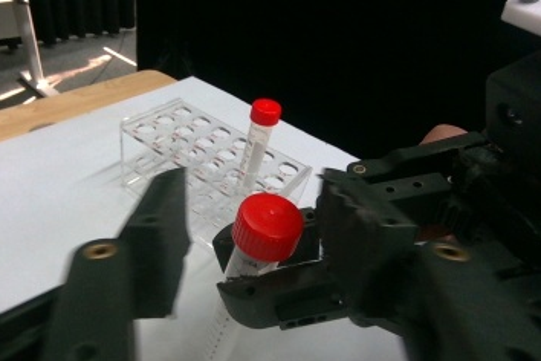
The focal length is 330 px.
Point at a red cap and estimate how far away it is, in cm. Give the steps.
Location: (269, 224)
Edges: (236, 213), (296, 240)
Size in pixels = √((296 - 236)² + (240 - 213)²) = 66 px
True size ≈ 2.0 cm
Distance = focal length × true size / size in pixels = 330 × 2.0 / 66 = 10.0 cm
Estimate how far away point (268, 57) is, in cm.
111.0
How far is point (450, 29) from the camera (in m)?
0.707
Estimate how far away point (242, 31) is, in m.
1.150
